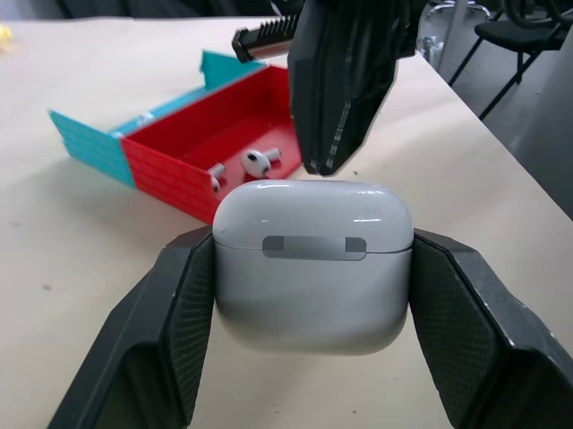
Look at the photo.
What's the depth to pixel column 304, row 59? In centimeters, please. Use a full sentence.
Pixel column 304, row 59 lies at roughly 11.1 centimeters from the camera.

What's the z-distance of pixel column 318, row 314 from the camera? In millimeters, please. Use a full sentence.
The depth of pixel column 318, row 314 is 84 millimeters.

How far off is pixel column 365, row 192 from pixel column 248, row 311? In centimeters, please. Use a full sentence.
The segment joining pixel column 248, row 311 and pixel column 365, row 192 has a length of 4.1 centimeters.

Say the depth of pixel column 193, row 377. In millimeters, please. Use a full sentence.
From the viewpoint of this photo, pixel column 193, row 377 is 72 millimeters away.

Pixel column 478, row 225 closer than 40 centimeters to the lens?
yes

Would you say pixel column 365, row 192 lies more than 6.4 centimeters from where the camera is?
yes

